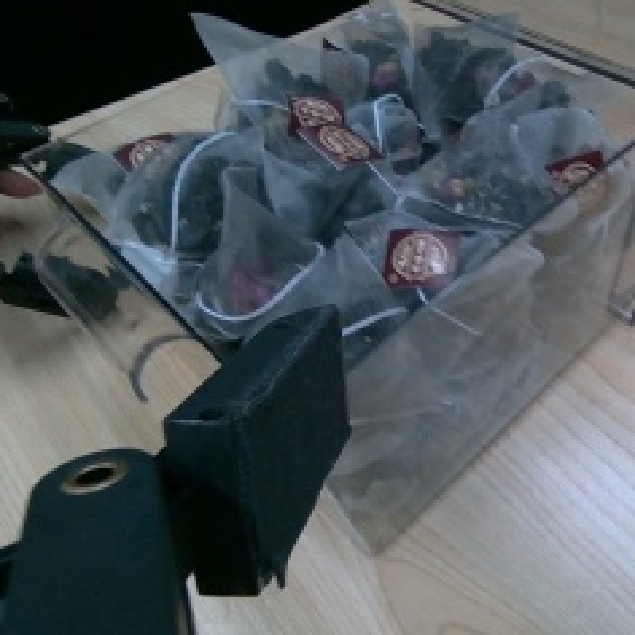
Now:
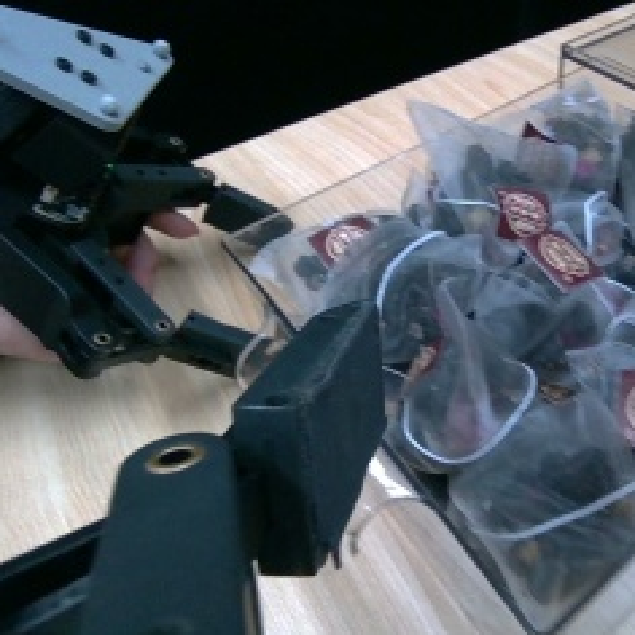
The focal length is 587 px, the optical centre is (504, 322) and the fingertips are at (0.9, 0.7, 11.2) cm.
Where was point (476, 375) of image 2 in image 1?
[256, 246]
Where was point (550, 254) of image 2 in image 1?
[328, 140]
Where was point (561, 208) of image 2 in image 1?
[355, 111]
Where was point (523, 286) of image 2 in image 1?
[304, 169]
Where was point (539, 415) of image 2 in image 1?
[315, 273]
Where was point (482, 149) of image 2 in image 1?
[281, 64]
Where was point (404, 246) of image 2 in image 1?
[195, 146]
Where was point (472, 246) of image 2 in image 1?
[255, 138]
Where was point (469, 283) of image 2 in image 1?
[259, 174]
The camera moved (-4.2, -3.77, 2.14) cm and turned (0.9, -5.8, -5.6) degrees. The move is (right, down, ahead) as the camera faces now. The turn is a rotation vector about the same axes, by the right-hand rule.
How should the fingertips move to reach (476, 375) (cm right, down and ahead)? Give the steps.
Match in image 1: (256, 246)
Lens distortion: small
With the camera's turn undone = (256, 246) rotated by (-0.9, 5.8, 5.6) degrees = (331, 238)
Shift in x = 331 − 476 = -145 px
Pixels from centre = 331 − 504 = -173 px
Depth = (focal length × move right − pixels from centre × move ahead) / shift = (587 × (-4.2) − (-173) × 2.14) / (-145) = (-2465.4 − (-370.22)) / (-145) = -2095.18 / (-145) = 14.4 cm
Right of the camera = (x − centre x) × depth / focal length = (476 − 504) × 14.4 / 587 = -0.7 cm
Down from the camera = (y − centre y) × depth / focal length = (375 − 322) × 14.4 / 587 = 1.3 cm
Offset = (right, down, depth) − fingertips = (-0.7, 1.3, 14.4) − (0.9, 0.7, 11.2) = (-1.6, 0.6, 3.2) cm
Between the fingers? no
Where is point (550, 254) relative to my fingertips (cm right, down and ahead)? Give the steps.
Match in image 1: (328, 140)
Lens distortion: small
With the camera's turn undone = (328, 140) rotated by (-0.9, 5.8, 5.6) degrees = (409, 141)
Shift in x = 409 − 550 = -141 px
Pixels from centre = 409 − 504 = -95 px
Depth = (focal length × move right − pixels from centre × move ahead) / shift = (587 × (-4.2) − (-95) × 2.14) / (-141) = (-2465.4 − (-203.3)) / (-141) = -2262.1 / (-141) = 16.0 cm
Right of the camera = (x − centre x) × depth / focal length = (550 − 504) × 16.0 / 587 = 1.3 cm
Down from the camera = (y − centre y) × depth / focal length = (254 − 322) × 16.0 / 587 = -1.9 cm
Offset = (right, down, depth) − fingertips = (1.3, -1.9, 16.0) − (0.9, 0.7, 11.2) = (0.4, -2.6, 4.8) cm
Between the fingers? no
